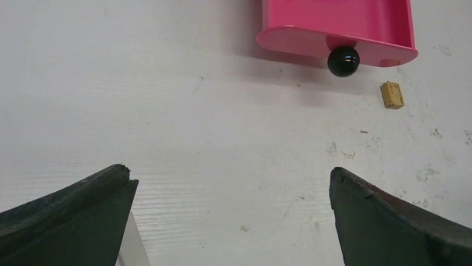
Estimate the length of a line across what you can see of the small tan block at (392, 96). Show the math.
True span ≈ 3.7 cm
Edges: (388, 81), (396, 109)
Span in the image = √((396 - 388)² + (109 - 81)²) = 29 px
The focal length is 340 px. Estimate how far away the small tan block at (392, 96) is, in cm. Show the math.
Depth = focal length × true span / span in the image = 340 × 3.7 / 29 = 43.4 cm
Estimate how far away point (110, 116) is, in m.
0.301
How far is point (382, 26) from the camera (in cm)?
38.0
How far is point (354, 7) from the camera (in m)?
0.374
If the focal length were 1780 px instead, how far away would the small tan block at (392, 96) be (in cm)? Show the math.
Depth = focal length × true span / span in the image = 1780 × 3.7 / 29 = 227.1 cm
